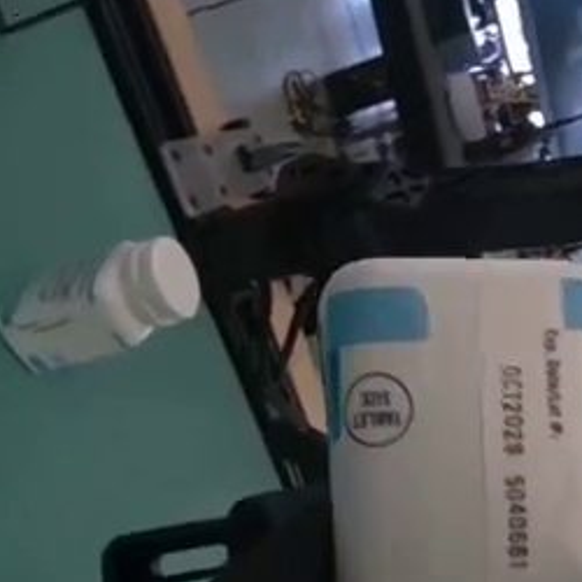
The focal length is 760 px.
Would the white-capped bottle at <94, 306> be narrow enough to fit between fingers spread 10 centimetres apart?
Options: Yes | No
Yes

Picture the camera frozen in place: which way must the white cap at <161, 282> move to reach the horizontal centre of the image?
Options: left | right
right

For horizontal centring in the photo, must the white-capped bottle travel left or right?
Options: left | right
right

